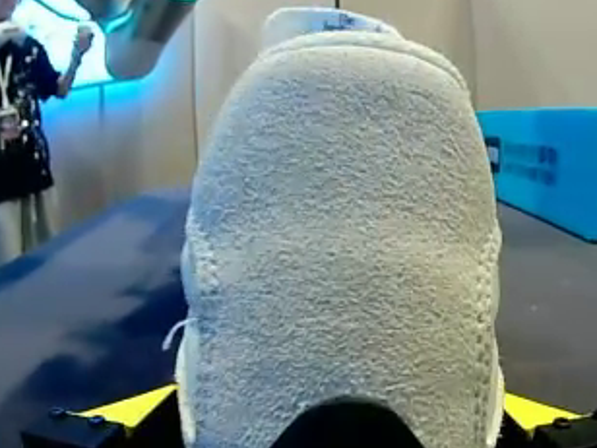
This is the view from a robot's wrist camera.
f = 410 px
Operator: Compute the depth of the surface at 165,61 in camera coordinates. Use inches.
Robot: 72.8
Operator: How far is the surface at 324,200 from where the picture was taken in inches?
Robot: 2.7
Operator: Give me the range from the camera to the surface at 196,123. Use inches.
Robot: 76.5
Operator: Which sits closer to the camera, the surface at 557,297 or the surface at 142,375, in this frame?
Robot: surface at 142,375
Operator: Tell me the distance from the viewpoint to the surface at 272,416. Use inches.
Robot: 2.4
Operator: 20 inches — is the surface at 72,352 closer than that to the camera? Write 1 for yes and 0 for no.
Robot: 1
